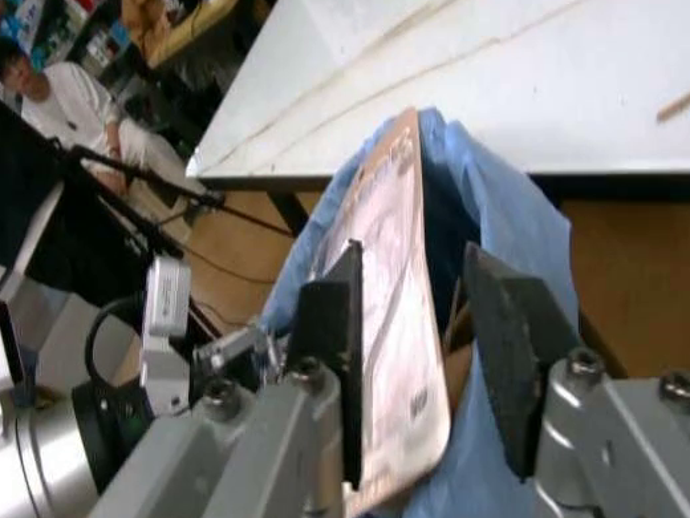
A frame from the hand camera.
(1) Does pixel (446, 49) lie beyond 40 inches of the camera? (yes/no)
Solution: No
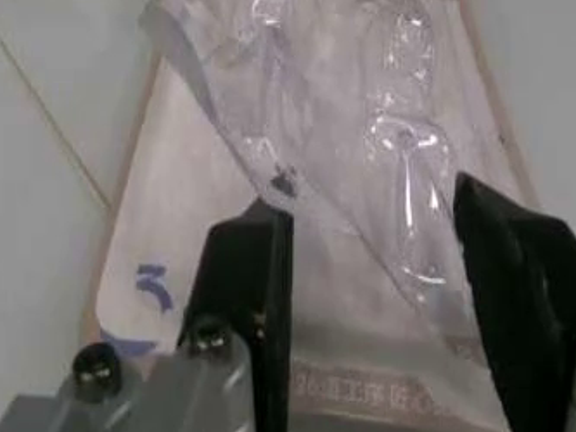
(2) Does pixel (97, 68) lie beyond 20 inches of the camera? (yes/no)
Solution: No
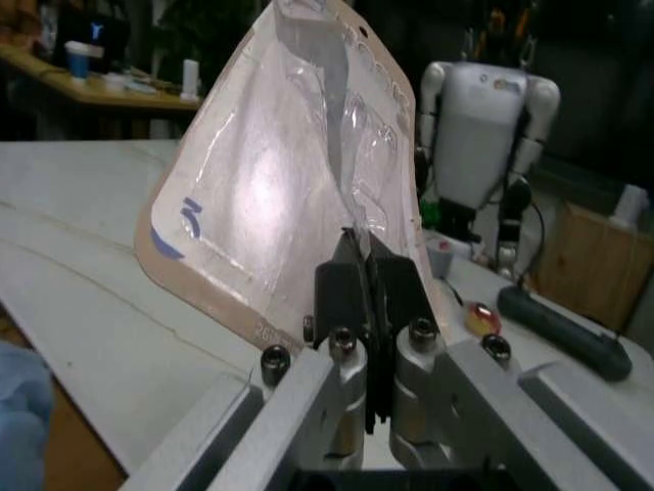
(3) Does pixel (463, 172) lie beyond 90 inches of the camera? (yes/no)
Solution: No
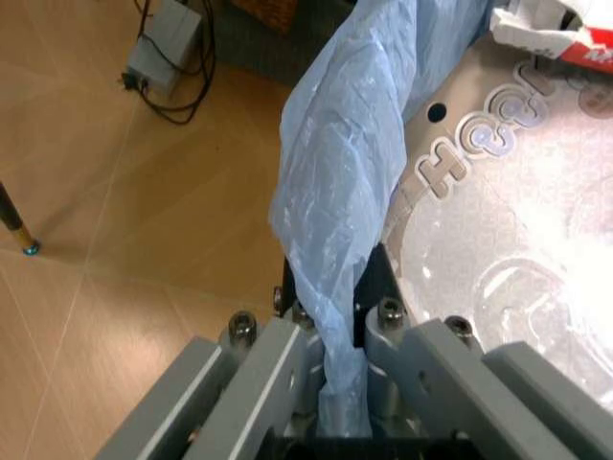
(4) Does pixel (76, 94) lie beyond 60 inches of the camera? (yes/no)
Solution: No
